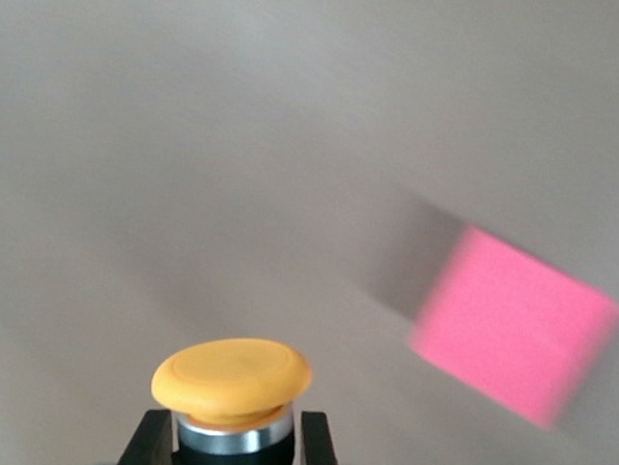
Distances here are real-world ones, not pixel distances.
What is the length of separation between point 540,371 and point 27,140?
0.333m

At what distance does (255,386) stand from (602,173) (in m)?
0.223

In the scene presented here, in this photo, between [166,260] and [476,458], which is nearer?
[476,458]

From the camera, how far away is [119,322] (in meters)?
0.344

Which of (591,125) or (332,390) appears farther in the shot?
(332,390)

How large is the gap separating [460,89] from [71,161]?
24.1 centimetres

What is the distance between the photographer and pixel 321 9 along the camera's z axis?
302mm

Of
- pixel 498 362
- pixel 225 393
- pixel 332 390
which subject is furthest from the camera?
pixel 332 390

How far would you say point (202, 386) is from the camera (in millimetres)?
121

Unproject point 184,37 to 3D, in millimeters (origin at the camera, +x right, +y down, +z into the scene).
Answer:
(-74, -115, 324)

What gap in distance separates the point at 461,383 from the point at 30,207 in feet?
0.963

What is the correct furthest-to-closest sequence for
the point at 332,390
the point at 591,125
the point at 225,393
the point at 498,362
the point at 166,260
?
the point at 166,260
the point at 332,390
the point at 591,125
the point at 498,362
the point at 225,393

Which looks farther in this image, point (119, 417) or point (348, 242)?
point (119, 417)

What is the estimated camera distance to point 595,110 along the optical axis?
0.272 m

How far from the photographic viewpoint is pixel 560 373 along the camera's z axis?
225 mm

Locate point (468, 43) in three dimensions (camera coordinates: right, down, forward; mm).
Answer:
(79, -95, 285)

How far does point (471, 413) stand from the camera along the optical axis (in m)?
0.292

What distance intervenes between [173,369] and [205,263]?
7.89 inches

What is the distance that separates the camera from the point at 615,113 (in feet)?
0.885

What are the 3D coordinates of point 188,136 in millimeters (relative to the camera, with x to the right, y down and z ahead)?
(-73, -57, 326)

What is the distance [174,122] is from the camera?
1.076 ft

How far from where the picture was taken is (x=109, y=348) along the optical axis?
34.8cm

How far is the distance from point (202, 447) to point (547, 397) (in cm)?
16.1
